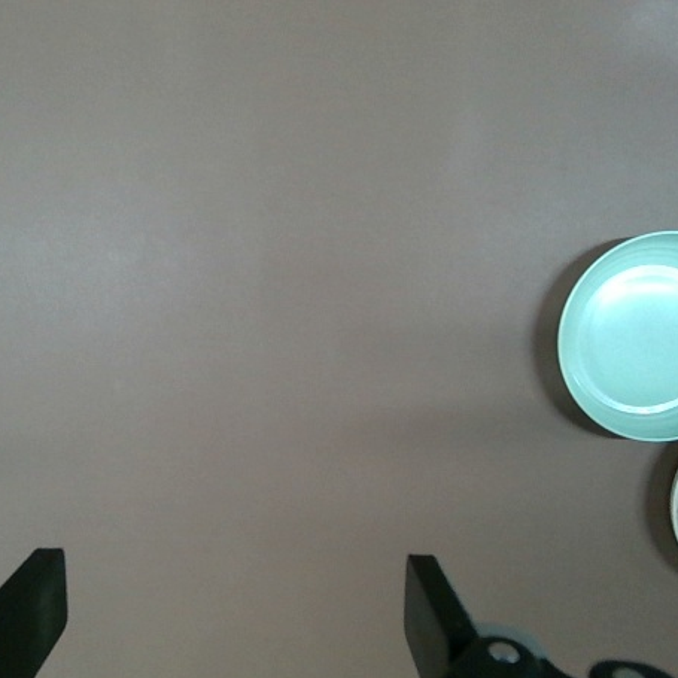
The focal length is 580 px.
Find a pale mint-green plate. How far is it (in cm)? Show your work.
Position in the image: (654, 334)
Opposite edges: (651, 233), (651, 441)
Size in pixels = 441 − 233 = 208 px
Real size ≈ 19.9 cm
Depth = focal length × real size / size in pixels = 580 × 19.9 / 208 = 55.5 cm
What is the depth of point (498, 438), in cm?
57.8
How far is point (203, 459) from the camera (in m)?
0.585
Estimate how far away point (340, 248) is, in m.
0.558
